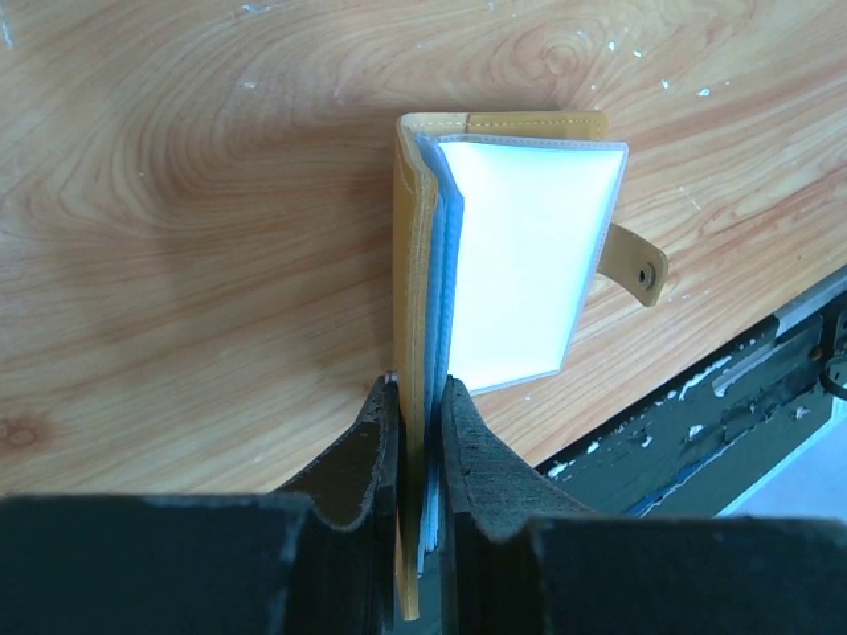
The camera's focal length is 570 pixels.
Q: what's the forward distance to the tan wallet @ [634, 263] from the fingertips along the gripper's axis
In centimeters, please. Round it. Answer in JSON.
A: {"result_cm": 7}
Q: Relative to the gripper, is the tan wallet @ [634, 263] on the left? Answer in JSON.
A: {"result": false}
